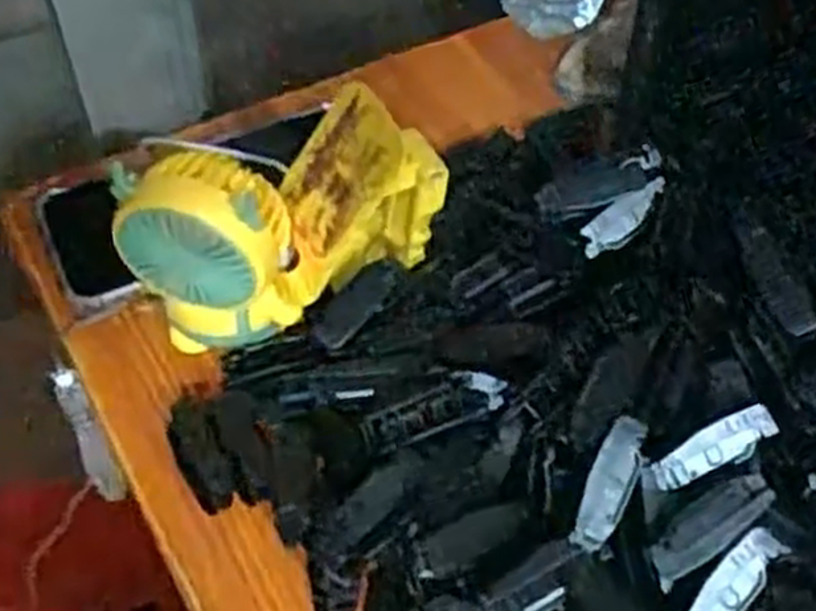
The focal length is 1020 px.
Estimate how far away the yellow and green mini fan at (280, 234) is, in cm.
45.4
